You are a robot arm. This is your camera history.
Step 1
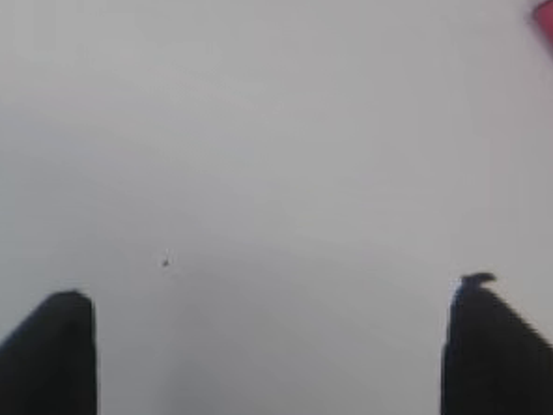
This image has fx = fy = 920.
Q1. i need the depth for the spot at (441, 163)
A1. The camera is 33.8 centimeters from the spot at (441, 163).

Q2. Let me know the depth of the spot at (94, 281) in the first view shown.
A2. I'd say 31.6 centimeters.

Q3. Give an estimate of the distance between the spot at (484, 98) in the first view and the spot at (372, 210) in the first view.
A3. Around 5.9 centimeters, point to point.

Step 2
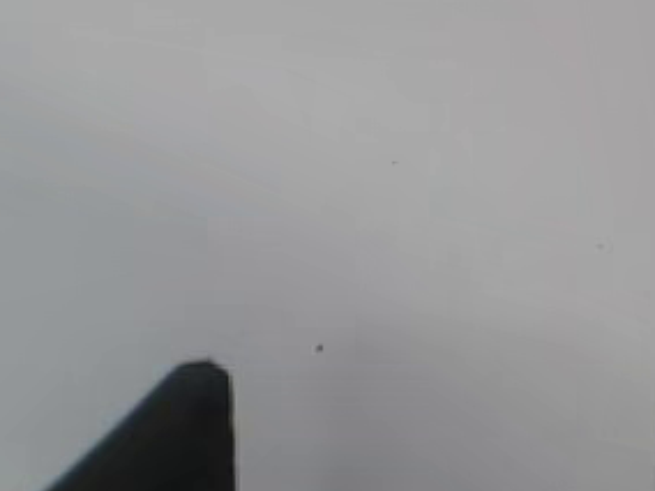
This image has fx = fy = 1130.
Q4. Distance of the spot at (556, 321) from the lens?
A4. 32.9 centimeters, roughly.

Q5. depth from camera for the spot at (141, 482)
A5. 9.5 centimeters from the camera.

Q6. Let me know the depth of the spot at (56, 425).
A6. Roughly 31.7 centimeters from the viewpoint.

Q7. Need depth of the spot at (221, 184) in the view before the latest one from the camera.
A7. It's 32.2 centimeters away.

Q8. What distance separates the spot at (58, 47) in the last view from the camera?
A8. I'd say 30.9 centimeters.

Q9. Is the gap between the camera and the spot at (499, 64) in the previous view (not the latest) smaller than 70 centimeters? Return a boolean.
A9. True

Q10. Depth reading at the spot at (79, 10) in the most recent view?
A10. Approximately 30.9 centimeters.

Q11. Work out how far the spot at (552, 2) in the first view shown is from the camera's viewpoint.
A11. Roughly 33.2 centimeters.

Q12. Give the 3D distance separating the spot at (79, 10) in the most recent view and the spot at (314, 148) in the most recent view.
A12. That's roughly 7.3 centimeters.

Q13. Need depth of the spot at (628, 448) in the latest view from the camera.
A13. Somewhere near 33.4 centimeters.

